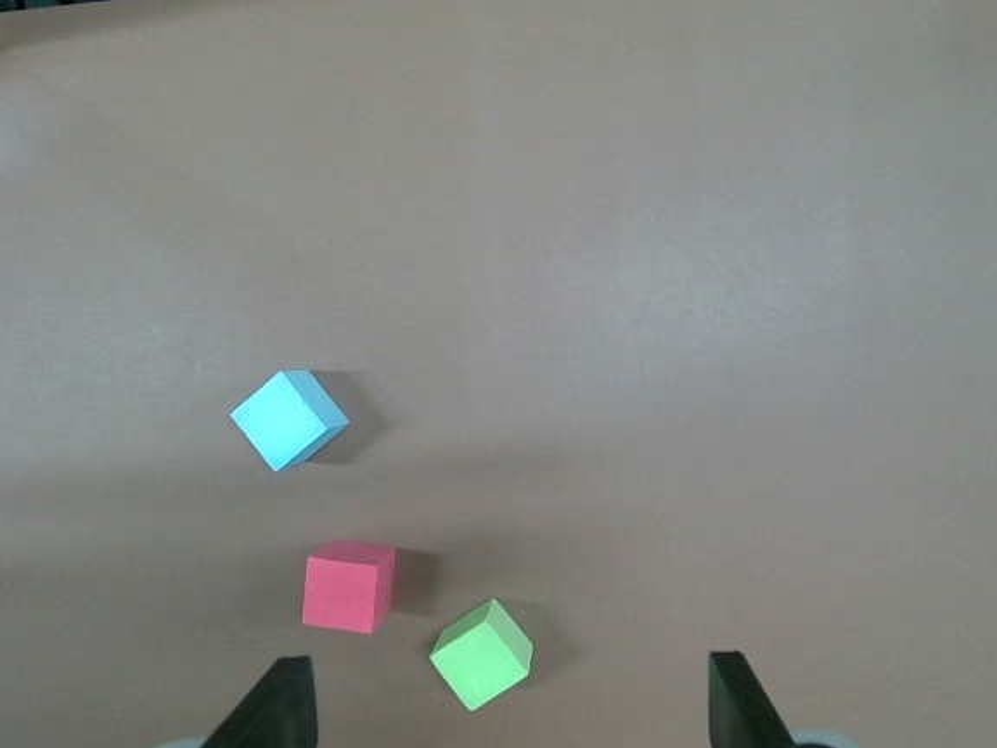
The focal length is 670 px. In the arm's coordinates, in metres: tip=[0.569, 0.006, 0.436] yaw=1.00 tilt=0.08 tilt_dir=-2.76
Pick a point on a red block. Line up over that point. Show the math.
Red block: pixel (348, 584)
Spot straight below the gripper: (575, 451)
Error right in the image ≈ -0.189 m
Error up in the image ≈ -0.104 m
Image right, in the arm's axes = (cos(yaw), sin(yaw)) = (cos(1.00), sin(1.00)) = (0.540, 0.841)
Image up, in the arm's axes = (-sin(yaw), cos(yaw)) = (-0.841, 0.540)
Move = error right × image right + error up × image up = -0.189 × (0.540, 0.841) + (-0.104) × (-0.841, 0.540) = (-0.015, -0.215) m
Goal = tip + move = (0.569, 0.006) + (-0.015, -0.215) = (0.554, -0.209) m
Length of the move = √((-0.015)² + (-0.215)²) = 0.216 m
Lined up before moving (within 0.02 m)? 0.216 ≥ 0.02, so no
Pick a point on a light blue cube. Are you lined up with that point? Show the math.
Light blue cube: pixel (289, 416)
Spot straight below the gripper: (575, 451)
Error right in the image ≈ -0.230 m
Error up in the image ≈ 0.039 m
Image right, in the arm's axes = (cos(yaw), sin(yaw)) = (cos(1.00), sin(1.00)) = (0.540, 0.841)
Image up, in the arm's axes = (-sin(yaw), cos(yaw)) = (-0.841, 0.540)
Move = error right × image right + error up × image up = -0.230 × (0.540, 0.841) + 0.039 × (-0.841, 0.540) = (-0.157, -0.172) m
Goal = tip + move = (0.569, 0.006) + (-0.157, -0.172) = (0.412, -0.166) m
Length of the move = √((-0.157)² + (-0.172)²) = 0.233 m
Lined up (within 0.02 m)? 0.233 ≥ 0.02, so no
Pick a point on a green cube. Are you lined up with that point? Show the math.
Green cube: pixel (482, 653)
Spot straight below the gripper: (575, 451)
Error right in the image ≈ -0.078 m
Error up in the image ≈ -0.160 m
Image right, in the arm's axes = (cos(yaw), sin(yaw)) = (cos(1.00), sin(1.00)) = (0.540, 0.841)
Image up, in the arm's axes = (-sin(yaw), cos(yaw)) = (-0.841, 0.540)
Move = error right × image right + error up × image up = -0.078 × (0.540, 0.841) + (-0.160) × (-0.841, 0.540) = (0.092, -0.152) m
Goal = tip + move = (0.569, 0.006) + (0.092, -0.152) = (0.661, -0.146) m
Length of the move = √(0.092² + (-0.152)²) = 0.178 m
Lined up (within 0.02 m)? 0.178 ≥ 0.02, so no
